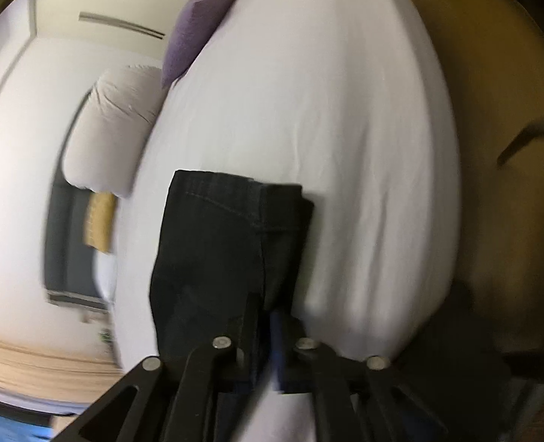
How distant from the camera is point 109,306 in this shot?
4.099 feet

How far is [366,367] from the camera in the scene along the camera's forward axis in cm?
5.9

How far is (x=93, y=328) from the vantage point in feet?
5.364

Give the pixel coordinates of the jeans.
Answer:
[218,249]

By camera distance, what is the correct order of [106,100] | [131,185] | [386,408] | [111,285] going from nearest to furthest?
[386,408]
[106,100]
[131,185]
[111,285]

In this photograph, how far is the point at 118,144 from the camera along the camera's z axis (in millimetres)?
714

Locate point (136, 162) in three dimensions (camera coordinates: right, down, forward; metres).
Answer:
(-0.558, -0.253, 0.810)

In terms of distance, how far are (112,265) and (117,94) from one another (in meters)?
1.137

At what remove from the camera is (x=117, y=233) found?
50.85 inches

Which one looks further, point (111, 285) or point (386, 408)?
point (111, 285)

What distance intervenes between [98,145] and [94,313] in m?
1.878

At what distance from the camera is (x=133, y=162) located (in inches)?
31.27

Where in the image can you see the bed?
(339, 127)

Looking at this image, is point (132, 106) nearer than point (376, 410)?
No

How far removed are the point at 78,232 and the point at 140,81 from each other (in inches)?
66.56

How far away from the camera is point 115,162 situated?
733 millimetres

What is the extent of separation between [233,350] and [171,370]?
0.077ft

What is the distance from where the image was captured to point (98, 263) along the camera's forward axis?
4.424ft

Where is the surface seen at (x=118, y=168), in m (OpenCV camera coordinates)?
(-0.608, -0.221, 0.750)
